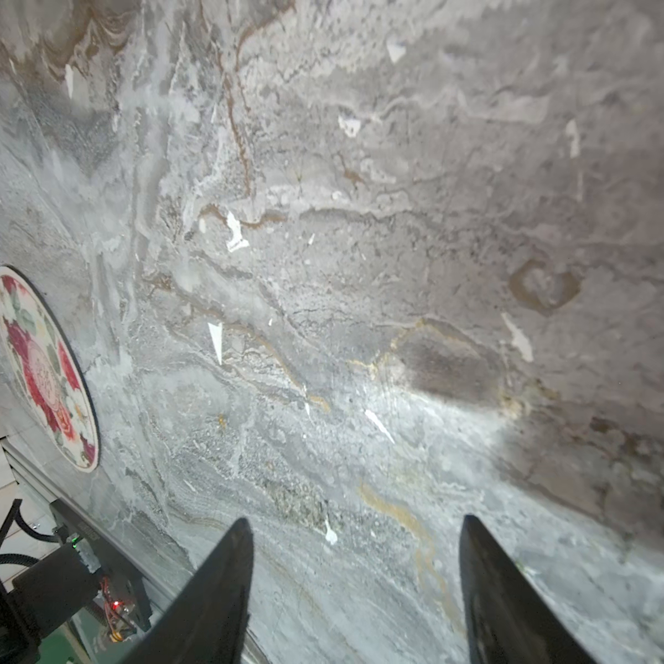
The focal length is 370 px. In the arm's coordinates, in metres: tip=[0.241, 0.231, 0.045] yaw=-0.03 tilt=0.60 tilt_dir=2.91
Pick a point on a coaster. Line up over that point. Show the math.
Coaster: pixel (50, 381)
Where the gripper would land: (422, 462)
Gap right in the picture ≈ -0.343 m
Gap up in the picture ≈ -0.071 m, after correcting for the viewing angle (in raw pixels, the point is above the landing spot)
Picture right, in the arm's axes = (cos(yaw), sin(yaw)) = (cos(-0.03), sin(-0.03)) = (1.000, -0.030)
Picture up, in the arm's axes = (-sin(yaw), cos(yaw)) = (0.030, 1.000)
Move = gap right · picture right + gap up · picture up = -0.343 · (1.000, -0.030) + (-0.071) · (0.030, 1.000) = (-0.345, -0.061) m
Target = tip + move = (0.241, 0.231) + (-0.345, -0.061) = (-0.104, 0.170) m
Length of the move = √((-0.345)² + (-0.061)²) = 0.350 m
Already lined up (within 0.02 m)? 0.350 ≥ 0.02, so no
